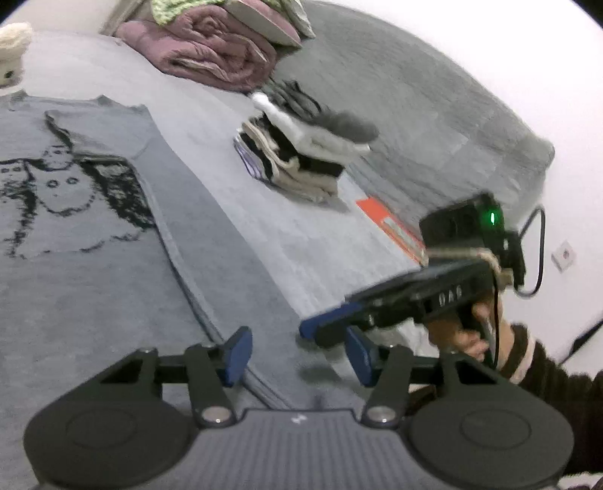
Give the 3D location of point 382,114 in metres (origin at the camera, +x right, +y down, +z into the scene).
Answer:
(0.294, -0.532, 0.858)

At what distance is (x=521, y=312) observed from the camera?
34.35 inches

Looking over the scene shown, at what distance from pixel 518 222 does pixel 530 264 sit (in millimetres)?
237

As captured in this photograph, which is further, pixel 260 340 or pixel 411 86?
pixel 411 86

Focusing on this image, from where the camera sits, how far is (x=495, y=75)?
702mm

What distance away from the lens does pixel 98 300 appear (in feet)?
0.479

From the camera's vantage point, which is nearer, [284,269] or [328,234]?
[284,269]

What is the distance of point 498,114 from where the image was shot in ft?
2.273

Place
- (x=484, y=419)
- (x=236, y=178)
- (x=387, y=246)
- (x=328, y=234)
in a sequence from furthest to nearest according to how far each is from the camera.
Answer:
(x=387, y=246) → (x=328, y=234) → (x=236, y=178) → (x=484, y=419)

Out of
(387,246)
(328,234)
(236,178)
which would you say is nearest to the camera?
(236,178)

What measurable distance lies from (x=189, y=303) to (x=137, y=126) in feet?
1.015

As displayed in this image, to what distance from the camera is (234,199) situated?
35.3cm

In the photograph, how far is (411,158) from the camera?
0.824 metres

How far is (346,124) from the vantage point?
43.0cm

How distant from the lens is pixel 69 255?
0.488 ft

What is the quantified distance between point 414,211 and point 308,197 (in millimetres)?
448

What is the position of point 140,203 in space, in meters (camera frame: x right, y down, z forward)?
(-0.151, -0.059, 0.232)

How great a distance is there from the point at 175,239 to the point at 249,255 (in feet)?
0.264

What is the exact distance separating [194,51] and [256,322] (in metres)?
0.968

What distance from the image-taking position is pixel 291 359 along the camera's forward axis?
0.215 meters

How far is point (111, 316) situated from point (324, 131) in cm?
40.1

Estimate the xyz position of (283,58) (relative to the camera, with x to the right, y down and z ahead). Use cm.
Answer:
(-6.8, -89.9, 98.1)
